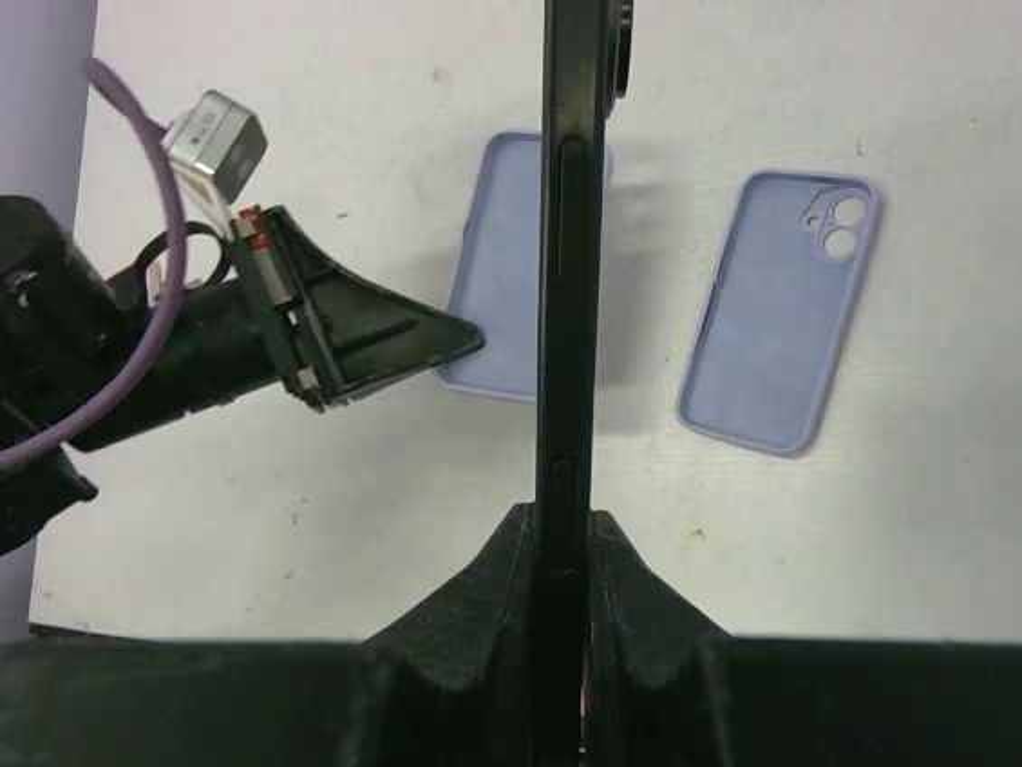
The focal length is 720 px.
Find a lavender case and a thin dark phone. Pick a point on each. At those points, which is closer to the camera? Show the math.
Lavender case: at (789, 272), depth ~ 38.1 cm
Thin dark phone: at (585, 71), depth ~ 9.4 cm
Comparison: 9.4 < 38.1
Answer: thin dark phone
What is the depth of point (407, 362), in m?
0.372
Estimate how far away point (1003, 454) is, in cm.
32.8
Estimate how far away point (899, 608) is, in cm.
34.0
